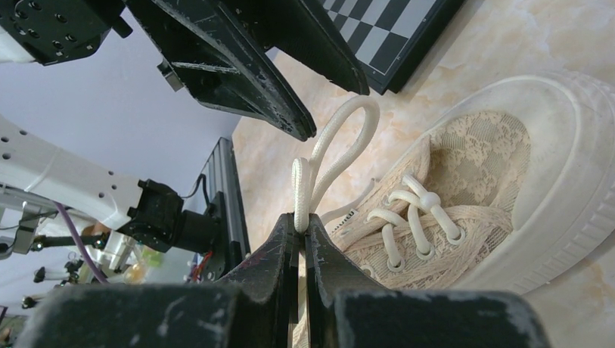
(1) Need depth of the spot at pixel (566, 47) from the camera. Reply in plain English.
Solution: The spot at pixel (566, 47) lies at roughly 18.7 cm from the camera.
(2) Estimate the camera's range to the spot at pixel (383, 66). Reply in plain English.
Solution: From the viewpoint of this photo, the spot at pixel (383, 66) is 29.6 cm away.
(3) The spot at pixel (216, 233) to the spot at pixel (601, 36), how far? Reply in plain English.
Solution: Straight-line distance, the spot at pixel (216, 233) to the spot at pixel (601, 36): 50.4 cm.
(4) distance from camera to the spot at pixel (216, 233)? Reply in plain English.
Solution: In this image, the depth of the spot at pixel (216, 233) is roughly 53.5 cm.
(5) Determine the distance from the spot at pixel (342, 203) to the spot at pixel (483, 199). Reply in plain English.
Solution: The segment joining the spot at pixel (342, 203) and the spot at pixel (483, 199) has a length of 16.2 cm.
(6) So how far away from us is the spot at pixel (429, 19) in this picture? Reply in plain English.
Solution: The distance from the camera to the spot at pixel (429, 19) is 26.9 cm.
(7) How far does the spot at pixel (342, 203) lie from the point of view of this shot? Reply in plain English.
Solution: Seen from the camera, the spot at pixel (342, 203) lies at a depth of 31.2 cm.
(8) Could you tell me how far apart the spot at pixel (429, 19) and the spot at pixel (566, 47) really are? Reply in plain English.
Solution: The 3D distance between the spot at pixel (429, 19) and the spot at pixel (566, 47) comes to 11.0 cm.
